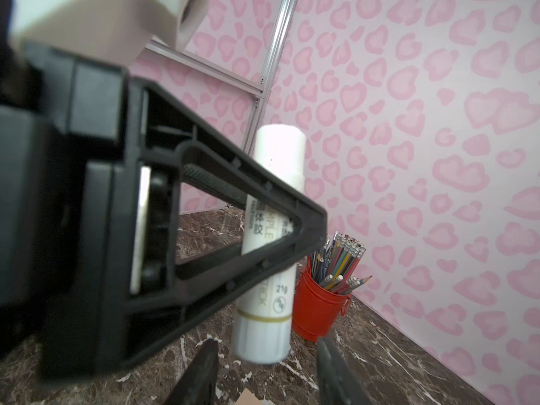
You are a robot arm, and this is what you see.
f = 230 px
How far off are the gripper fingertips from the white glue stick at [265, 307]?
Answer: 0.014 meters
